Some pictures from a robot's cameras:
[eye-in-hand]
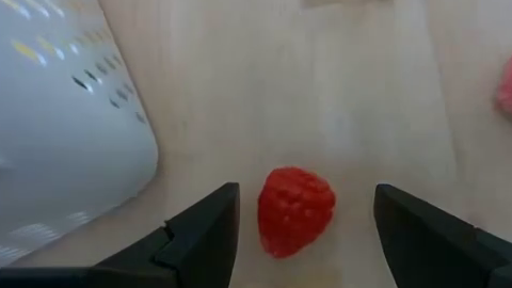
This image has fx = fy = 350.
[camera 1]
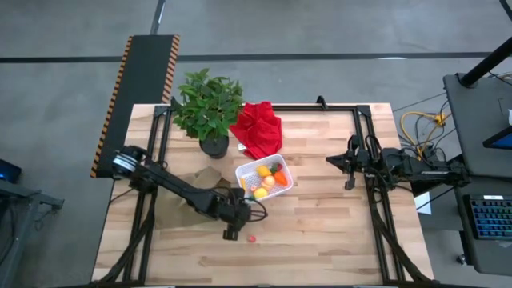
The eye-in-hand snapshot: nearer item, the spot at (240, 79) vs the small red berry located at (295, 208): small red berry located at (295, 208)
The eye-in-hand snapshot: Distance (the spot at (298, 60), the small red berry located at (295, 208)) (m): 0.065
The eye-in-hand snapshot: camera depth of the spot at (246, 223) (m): 0.140
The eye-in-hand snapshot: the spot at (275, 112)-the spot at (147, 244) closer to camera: spot at (147, 244)
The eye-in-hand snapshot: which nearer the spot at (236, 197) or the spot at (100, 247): spot at (236, 197)
